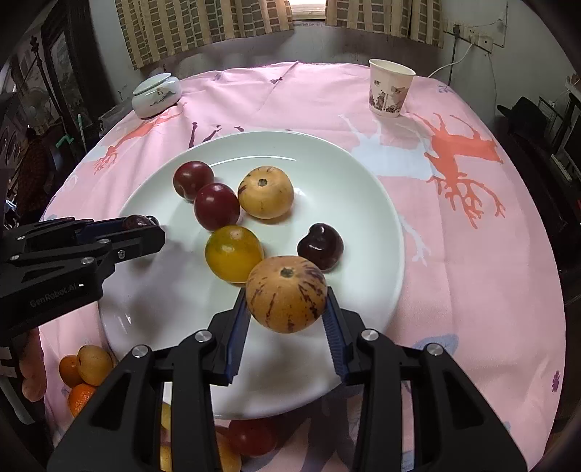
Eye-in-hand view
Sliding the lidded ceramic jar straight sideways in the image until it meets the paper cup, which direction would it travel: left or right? right
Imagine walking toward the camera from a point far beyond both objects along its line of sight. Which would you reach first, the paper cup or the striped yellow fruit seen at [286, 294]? the paper cup
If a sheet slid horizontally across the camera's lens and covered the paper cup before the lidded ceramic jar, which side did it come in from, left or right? right
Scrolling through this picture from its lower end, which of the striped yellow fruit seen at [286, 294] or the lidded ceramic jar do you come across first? the striped yellow fruit
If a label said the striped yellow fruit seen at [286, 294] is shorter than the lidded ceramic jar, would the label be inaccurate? no
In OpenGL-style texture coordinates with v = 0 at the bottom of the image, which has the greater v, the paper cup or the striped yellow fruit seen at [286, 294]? the paper cup
